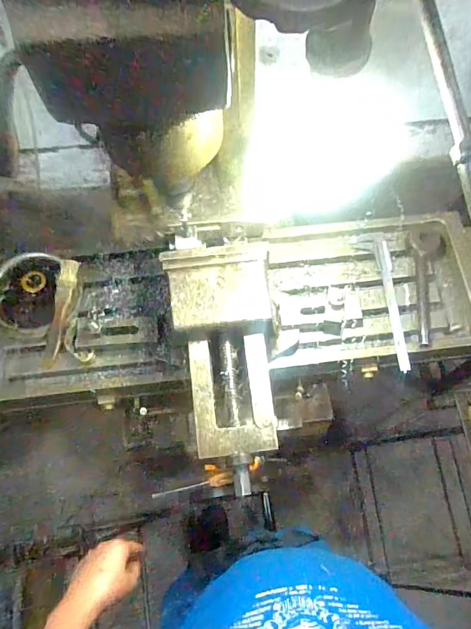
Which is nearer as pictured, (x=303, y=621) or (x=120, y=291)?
(x=303, y=621)

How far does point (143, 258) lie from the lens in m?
0.69

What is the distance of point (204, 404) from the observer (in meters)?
0.49

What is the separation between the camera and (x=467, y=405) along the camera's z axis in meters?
0.70

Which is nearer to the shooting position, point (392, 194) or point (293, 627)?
point (293, 627)

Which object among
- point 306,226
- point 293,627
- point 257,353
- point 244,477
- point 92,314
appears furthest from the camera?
point 306,226

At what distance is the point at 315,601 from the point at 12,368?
54.3cm

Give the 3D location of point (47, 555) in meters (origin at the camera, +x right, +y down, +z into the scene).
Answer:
(-0.376, 0.478, 0.771)

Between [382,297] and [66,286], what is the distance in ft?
1.53

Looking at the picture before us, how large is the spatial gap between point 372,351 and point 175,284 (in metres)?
0.31

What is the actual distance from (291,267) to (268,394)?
0.852 ft

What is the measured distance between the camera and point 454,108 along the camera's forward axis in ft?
0.99

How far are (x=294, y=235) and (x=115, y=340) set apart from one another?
34.1 centimetres

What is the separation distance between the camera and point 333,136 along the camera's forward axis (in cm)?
71.3

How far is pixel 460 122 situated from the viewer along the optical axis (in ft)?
0.98

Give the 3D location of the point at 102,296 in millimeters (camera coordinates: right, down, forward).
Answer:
(-201, -22, 661)

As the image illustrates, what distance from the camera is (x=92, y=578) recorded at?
1.441 feet

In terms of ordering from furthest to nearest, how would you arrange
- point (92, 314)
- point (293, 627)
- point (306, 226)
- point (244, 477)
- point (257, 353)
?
1. point (306, 226)
2. point (92, 314)
3. point (257, 353)
4. point (244, 477)
5. point (293, 627)

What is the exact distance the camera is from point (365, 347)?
24.51 inches

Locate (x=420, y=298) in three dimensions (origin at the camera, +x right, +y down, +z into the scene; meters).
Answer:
(0.285, -0.023, 0.627)

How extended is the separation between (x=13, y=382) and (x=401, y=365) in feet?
1.91

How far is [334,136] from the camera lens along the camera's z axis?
712mm

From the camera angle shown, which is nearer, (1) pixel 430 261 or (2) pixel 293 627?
(2) pixel 293 627
